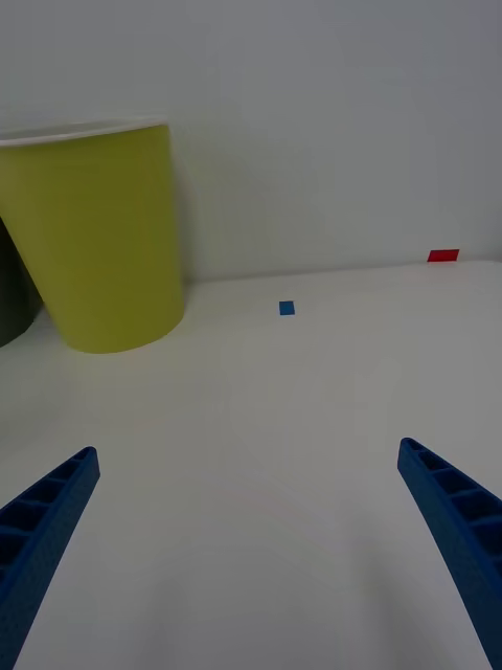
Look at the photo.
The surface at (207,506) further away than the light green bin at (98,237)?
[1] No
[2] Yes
1
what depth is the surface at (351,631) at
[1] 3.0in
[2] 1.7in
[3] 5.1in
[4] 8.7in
4
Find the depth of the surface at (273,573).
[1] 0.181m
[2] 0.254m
2
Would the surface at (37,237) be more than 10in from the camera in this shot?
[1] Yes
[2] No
1
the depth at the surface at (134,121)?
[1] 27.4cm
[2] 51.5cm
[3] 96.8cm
2
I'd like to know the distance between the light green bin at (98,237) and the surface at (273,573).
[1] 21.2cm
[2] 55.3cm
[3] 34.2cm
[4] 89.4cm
3
